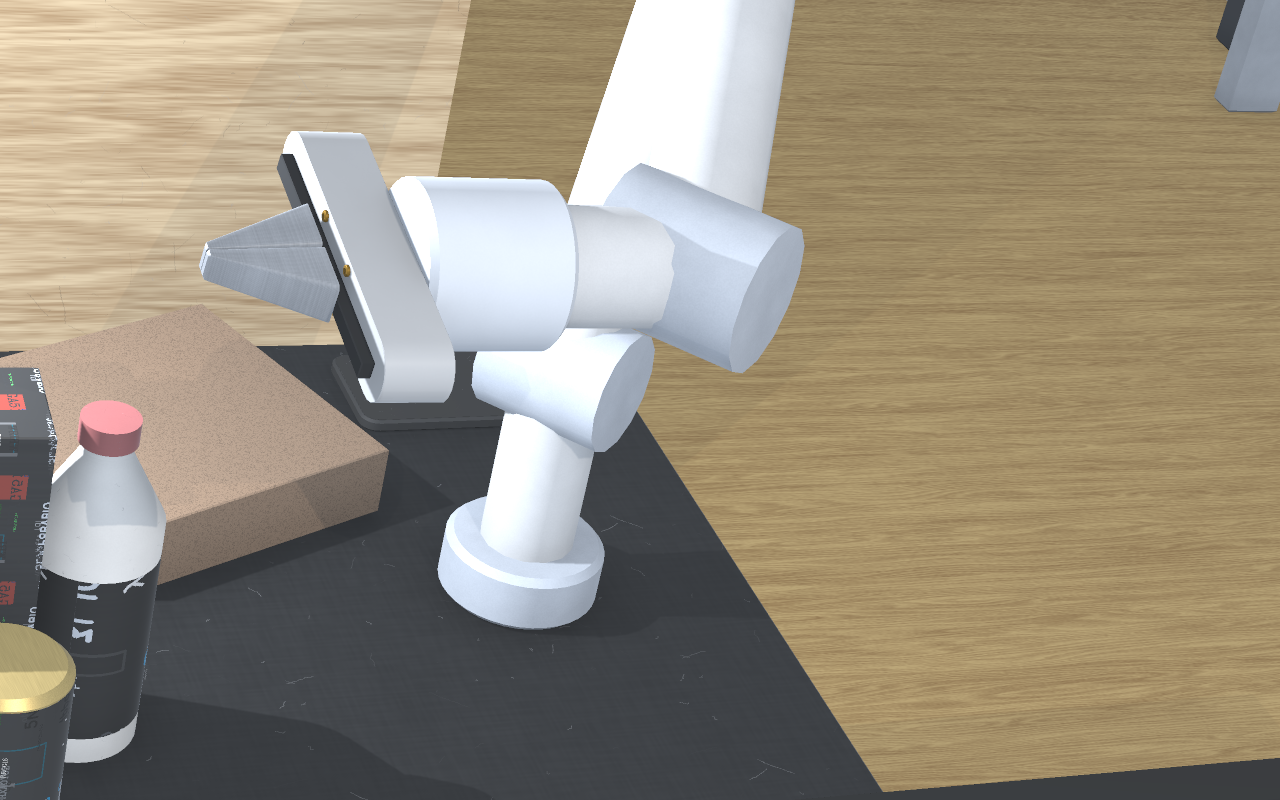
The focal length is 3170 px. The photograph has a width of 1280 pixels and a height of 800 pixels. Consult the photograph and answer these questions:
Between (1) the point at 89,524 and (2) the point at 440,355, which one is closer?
(2) the point at 440,355

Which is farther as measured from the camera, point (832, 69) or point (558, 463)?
point (832, 69)

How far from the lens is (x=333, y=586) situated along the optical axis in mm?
1763

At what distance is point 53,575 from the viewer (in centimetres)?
153.3

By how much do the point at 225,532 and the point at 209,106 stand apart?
0.574 metres

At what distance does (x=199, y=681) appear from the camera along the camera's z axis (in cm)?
166.5

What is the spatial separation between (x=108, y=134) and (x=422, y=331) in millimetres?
1007

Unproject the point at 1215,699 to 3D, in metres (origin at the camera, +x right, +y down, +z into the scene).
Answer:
(0.535, 0.279, 2.944)

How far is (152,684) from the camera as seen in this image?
165.5cm

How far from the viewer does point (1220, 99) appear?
4.133 metres

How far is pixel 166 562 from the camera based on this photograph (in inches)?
67.90

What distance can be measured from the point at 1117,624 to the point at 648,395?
53.2 cm

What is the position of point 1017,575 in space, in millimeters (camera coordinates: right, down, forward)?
(365, 170, 3058)

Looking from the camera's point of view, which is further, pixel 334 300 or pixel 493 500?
pixel 493 500

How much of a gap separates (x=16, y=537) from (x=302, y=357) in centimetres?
50.1

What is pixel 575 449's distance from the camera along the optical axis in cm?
172.6

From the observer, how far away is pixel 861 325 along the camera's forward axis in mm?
3426

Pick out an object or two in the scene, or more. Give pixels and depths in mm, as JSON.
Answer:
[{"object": "bottle", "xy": [102, 576], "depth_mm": 1530}]
